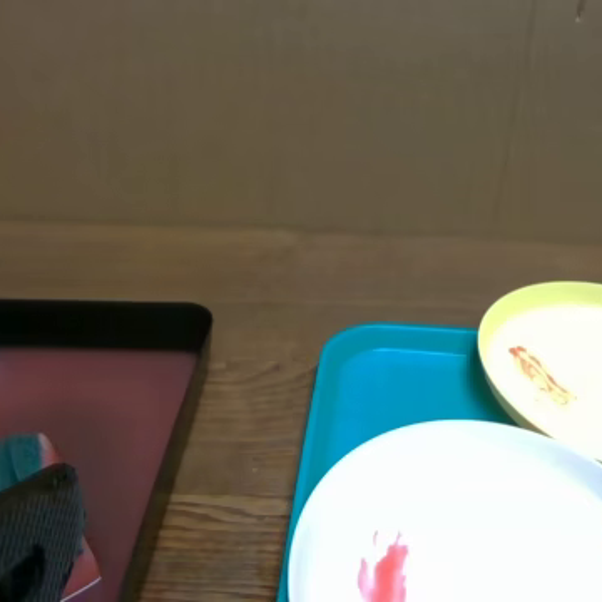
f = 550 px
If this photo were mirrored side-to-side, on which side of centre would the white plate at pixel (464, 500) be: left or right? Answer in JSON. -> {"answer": "left"}
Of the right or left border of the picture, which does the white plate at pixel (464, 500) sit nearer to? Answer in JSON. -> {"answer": "right"}
